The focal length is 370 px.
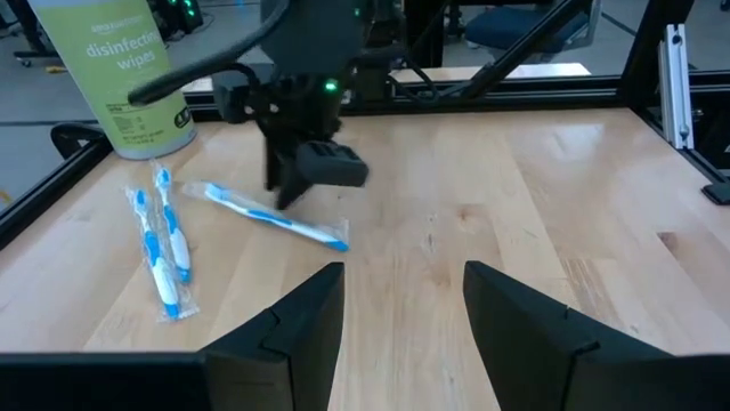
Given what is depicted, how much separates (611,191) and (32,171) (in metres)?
2.777

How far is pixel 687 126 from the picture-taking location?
1.416ft

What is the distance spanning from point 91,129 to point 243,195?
10.27 inches

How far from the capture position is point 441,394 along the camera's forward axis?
235 millimetres

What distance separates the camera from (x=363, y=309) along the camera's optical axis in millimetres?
288

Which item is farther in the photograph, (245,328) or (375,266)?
(375,266)

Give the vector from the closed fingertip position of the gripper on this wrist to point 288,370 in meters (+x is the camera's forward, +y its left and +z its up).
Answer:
(-0.053, 0.022, -0.006)

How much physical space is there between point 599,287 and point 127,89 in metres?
0.522

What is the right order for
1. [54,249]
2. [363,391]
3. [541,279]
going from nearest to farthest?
[363,391]
[541,279]
[54,249]

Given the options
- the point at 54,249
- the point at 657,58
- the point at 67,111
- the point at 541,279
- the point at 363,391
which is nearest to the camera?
the point at 363,391

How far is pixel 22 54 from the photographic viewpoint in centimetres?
349.9

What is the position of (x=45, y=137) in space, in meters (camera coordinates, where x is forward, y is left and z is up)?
(2.402, 2.122, 0.469)

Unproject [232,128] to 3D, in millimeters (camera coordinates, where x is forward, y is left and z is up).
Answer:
(535, 197, 117)

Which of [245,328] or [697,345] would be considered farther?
[697,345]

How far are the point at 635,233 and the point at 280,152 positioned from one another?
1.074ft

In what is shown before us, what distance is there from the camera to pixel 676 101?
1.432 feet

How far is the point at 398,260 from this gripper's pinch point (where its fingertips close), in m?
0.217

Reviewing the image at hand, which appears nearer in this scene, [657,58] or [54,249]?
[54,249]

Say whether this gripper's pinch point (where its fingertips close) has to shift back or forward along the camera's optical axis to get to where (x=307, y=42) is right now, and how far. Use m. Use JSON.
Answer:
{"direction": "forward", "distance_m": 0.122}

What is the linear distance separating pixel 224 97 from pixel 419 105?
12.47 inches

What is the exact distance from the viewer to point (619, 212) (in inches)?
13.84

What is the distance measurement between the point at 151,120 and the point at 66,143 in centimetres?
15.4

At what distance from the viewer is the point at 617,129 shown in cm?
46.8

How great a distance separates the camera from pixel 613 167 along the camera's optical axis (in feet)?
1.334

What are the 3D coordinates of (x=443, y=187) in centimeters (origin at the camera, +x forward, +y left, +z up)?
(39.7, -8.1, 2.3)

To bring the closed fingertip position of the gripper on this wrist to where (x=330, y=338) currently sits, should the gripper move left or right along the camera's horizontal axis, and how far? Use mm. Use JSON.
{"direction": "left", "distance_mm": 19}

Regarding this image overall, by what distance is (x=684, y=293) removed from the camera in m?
0.279
